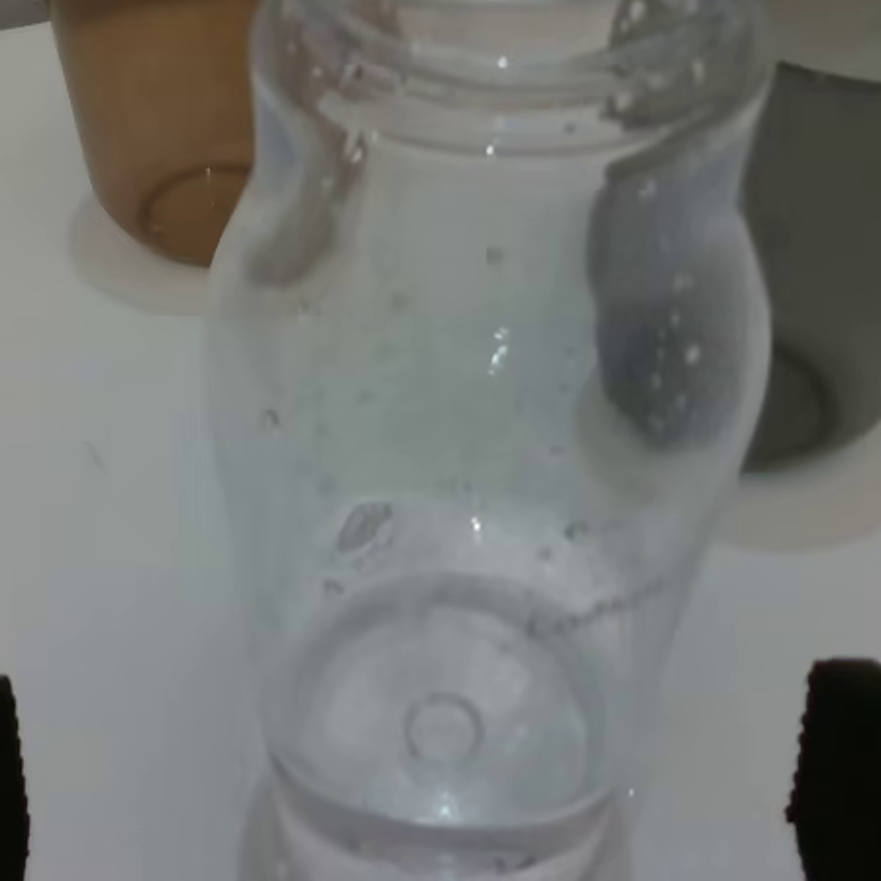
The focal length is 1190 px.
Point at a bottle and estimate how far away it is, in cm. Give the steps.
Location: (424, 522)
Opposite edges: (210, 410), (758, 410)
Size in pixels = 758 - 210 = 548 px
Real size: about 12.2 cm
Distance from the camera = focal length * real size / size in pixels = 1190 * 12.2 / 548 = 26.5 cm
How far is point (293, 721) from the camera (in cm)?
21.4
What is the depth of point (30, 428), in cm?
27.1
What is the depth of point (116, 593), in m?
0.238
